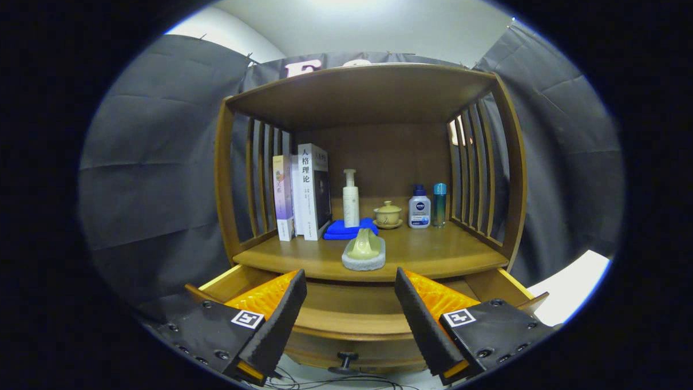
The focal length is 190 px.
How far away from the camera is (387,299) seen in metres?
0.32

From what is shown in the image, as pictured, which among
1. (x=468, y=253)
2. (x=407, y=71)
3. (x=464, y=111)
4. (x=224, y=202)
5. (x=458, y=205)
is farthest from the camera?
(x=458, y=205)

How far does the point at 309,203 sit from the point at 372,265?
239mm

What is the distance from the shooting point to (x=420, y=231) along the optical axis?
46.7 centimetres

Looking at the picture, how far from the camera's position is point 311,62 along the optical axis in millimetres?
1121

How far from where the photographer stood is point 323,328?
0.787 ft

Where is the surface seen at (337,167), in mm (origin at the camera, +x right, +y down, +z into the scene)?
(-31, -104, 616)

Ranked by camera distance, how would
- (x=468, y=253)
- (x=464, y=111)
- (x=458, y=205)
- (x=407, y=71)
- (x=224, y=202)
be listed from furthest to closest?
1. (x=458, y=205)
2. (x=464, y=111)
3. (x=224, y=202)
4. (x=468, y=253)
5. (x=407, y=71)

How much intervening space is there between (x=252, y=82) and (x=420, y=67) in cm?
128.7

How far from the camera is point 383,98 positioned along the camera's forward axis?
0.37 meters

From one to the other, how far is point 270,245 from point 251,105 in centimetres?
37.9

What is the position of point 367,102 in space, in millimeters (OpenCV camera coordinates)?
(48, -254, 396)

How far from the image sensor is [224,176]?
1.048ft

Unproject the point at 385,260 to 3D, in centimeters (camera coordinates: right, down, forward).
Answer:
(7.0, 13.3, 31.1)

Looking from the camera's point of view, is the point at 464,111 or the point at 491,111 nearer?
the point at 464,111

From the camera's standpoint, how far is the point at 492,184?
288 millimetres

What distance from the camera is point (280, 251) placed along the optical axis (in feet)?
1.21

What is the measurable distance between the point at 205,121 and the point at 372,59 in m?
1.27

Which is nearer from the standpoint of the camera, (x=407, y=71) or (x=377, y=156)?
(x=407, y=71)

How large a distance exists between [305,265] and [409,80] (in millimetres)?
438

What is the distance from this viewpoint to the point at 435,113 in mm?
439

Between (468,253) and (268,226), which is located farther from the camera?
(268,226)

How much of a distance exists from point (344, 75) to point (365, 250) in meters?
0.35
